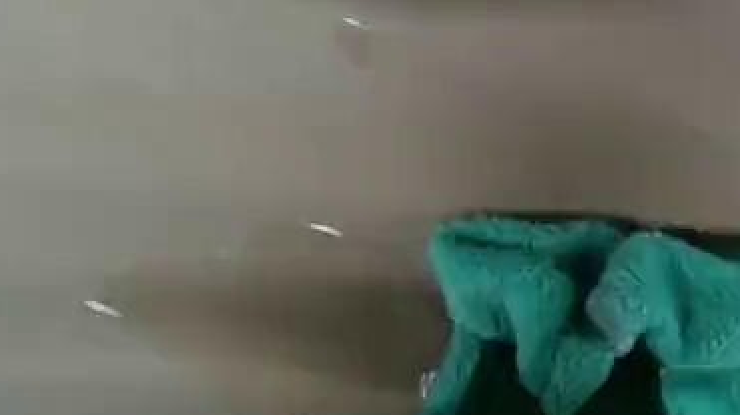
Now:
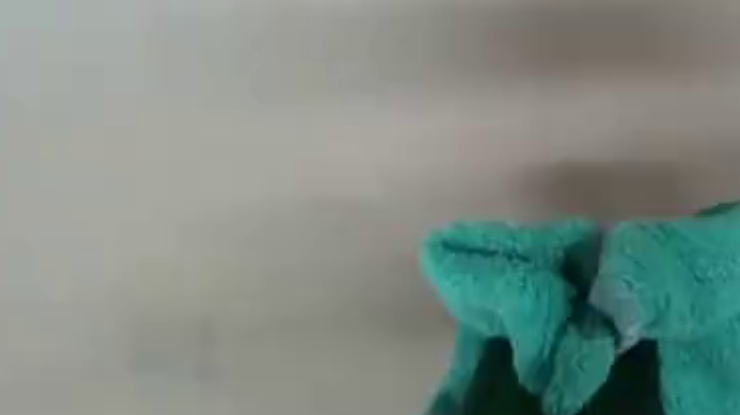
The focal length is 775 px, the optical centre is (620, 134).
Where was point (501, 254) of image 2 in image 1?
moved
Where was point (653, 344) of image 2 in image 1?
moved
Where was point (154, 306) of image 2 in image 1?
out of view
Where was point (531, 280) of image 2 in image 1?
moved
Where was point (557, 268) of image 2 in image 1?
moved
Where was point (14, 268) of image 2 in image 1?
out of view
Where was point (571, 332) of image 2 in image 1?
moved
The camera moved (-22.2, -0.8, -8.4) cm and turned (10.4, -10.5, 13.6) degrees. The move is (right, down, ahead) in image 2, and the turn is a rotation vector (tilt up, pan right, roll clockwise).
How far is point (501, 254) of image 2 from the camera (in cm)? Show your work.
Same point in image 1: it moved, so can't triangulate
Depth by eye ≈ 14.6 cm
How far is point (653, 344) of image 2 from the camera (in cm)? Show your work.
Same point in image 1: it moved, so can't triangulate
Depth by eye ≈ 13.9 cm
